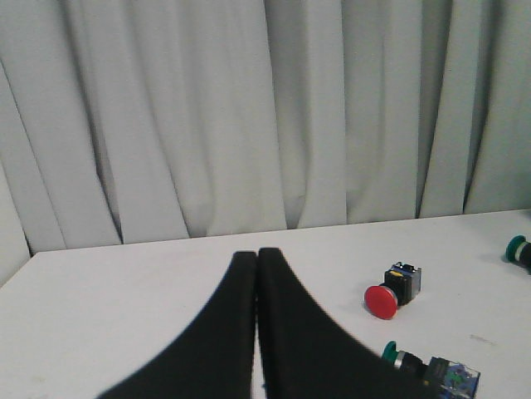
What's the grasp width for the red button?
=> 0.036 metres
